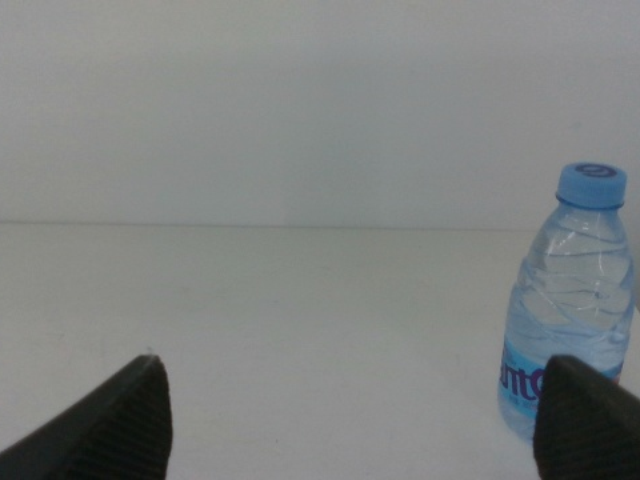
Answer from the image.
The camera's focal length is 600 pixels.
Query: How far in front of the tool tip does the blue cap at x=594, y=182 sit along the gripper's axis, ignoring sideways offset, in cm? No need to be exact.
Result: 18 cm.
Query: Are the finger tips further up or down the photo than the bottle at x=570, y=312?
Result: Down.
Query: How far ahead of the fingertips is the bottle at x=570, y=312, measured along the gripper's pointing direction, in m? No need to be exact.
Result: 0.17 m.
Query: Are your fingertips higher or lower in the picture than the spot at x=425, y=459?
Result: Higher.
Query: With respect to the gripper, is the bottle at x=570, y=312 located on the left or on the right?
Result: Right.
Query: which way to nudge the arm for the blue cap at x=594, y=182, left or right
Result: Right.
